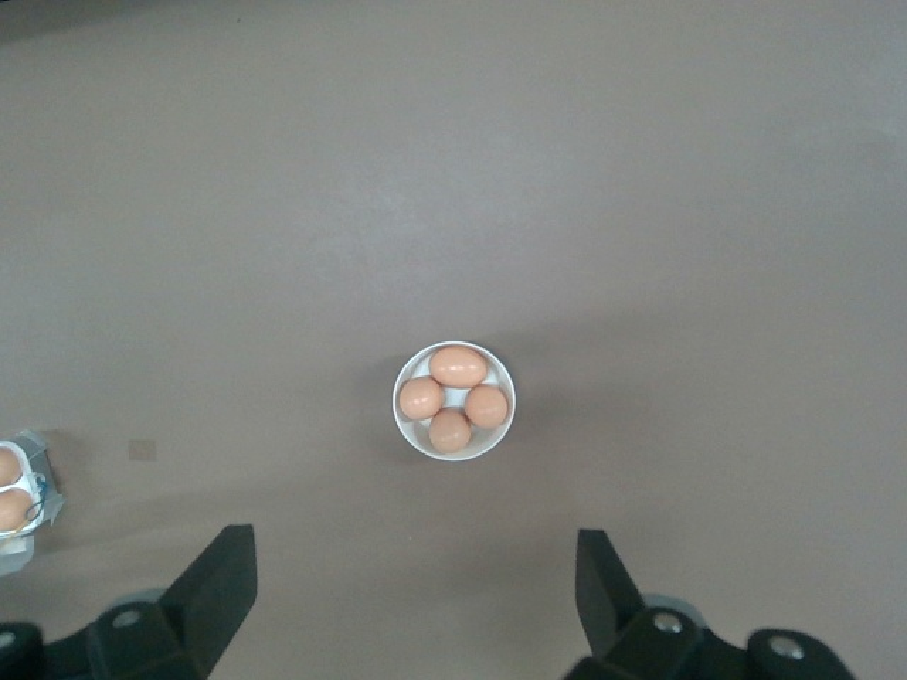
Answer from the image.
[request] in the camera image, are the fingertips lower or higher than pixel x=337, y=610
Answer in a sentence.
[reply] The fingertips are higher in the camera image.
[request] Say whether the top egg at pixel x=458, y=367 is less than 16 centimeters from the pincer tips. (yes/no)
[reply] no
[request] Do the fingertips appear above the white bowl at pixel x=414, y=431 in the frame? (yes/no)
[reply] No.
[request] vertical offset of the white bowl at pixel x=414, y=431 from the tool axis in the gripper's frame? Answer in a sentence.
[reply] The gripper's vertical error to the white bowl at pixel x=414, y=431, expressed in its own frame, is 7.3 centimeters down.
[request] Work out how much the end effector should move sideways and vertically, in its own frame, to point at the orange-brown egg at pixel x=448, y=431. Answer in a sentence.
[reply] Aligning the claw with the orange-brown egg at pixel x=448, y=431 in the gripper's own frame takes 0.6 centimeters to the right and 7.0 centimeters down.
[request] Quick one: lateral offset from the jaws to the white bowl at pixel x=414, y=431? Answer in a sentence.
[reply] I need to move sideways to line up with the white bowl at pixel x=414, y=431, and the move is 2.8 centimeters to the left.
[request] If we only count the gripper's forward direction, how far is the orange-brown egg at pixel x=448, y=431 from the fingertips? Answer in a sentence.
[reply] The fingertips would draw even with the orange-brown egg at pixel x=448, y=431 after a forward move of 36.5 centimeters.
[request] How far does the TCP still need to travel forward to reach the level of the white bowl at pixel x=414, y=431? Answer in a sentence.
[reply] For the fingertips to be even with the white bowl at pixel x=414, y=431, the arm must advance 37.7 centimeters.
